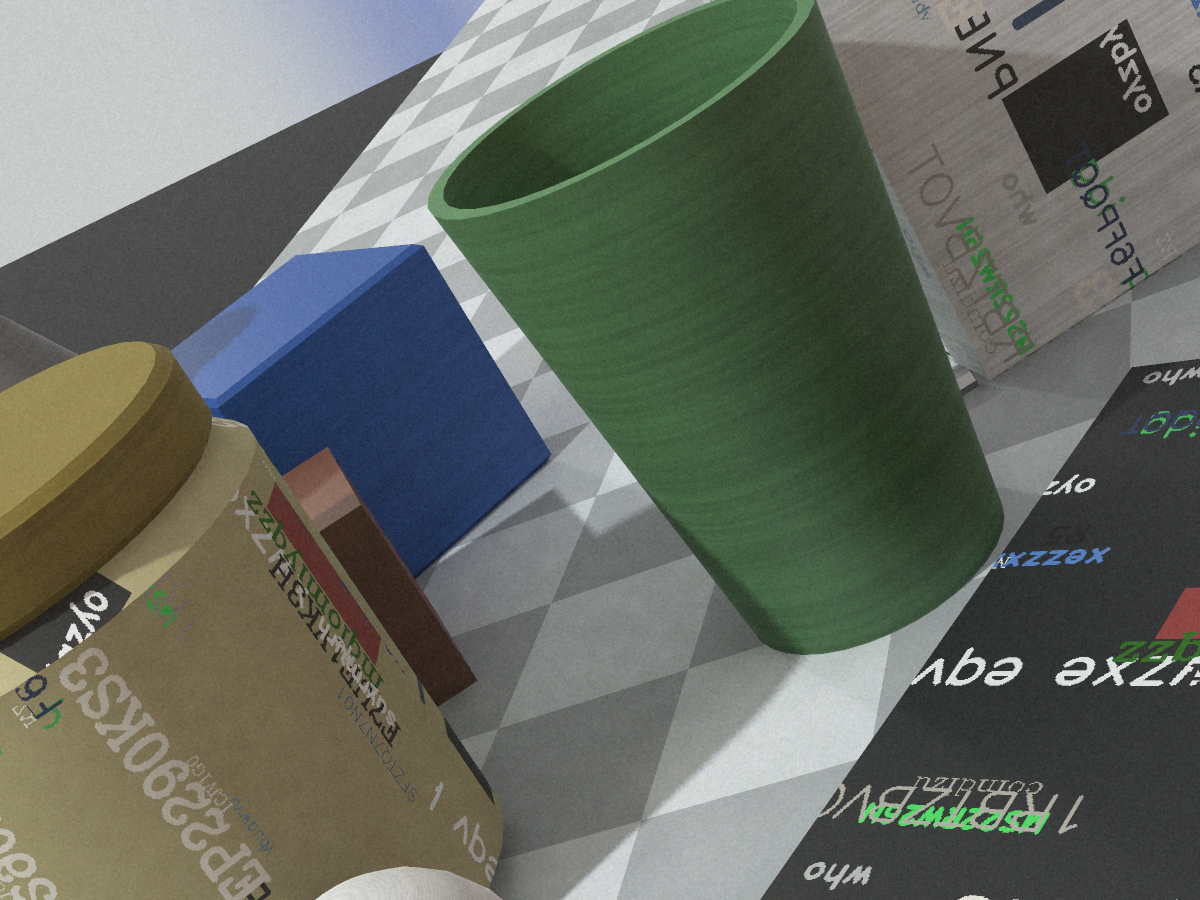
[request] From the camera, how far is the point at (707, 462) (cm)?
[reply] about 33.8 centimetres
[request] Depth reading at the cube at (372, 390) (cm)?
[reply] about 46.9 centimetres
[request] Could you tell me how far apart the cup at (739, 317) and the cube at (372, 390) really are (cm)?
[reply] about 16.4 centimetres
